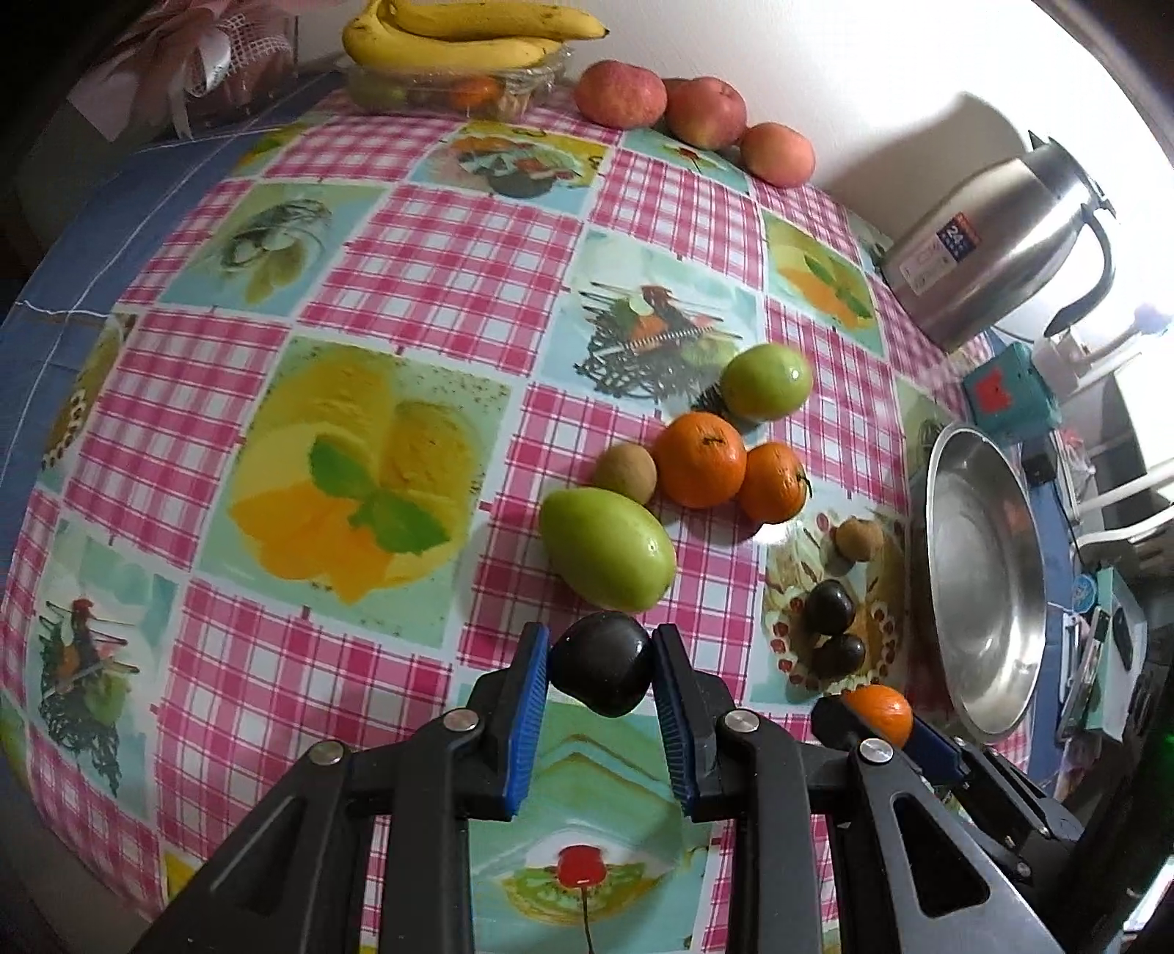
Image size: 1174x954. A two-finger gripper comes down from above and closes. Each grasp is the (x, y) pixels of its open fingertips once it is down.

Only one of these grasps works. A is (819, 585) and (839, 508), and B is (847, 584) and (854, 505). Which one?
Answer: B

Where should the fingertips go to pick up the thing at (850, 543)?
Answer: [[839, 500], [860, 583]]

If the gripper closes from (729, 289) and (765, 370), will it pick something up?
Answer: No

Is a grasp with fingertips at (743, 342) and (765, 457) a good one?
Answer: Yes

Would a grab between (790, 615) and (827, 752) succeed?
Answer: No

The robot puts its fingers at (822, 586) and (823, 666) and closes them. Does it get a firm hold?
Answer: No

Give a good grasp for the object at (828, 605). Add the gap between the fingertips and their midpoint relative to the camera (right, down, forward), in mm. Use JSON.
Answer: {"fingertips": [[801, 558], [839, 701]], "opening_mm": 77, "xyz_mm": [112, 57, 196]}

